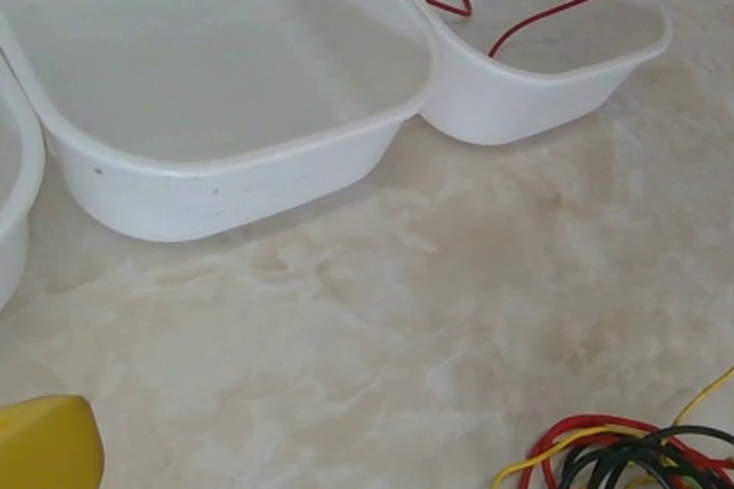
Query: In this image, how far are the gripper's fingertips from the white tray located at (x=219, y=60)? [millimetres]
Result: 284
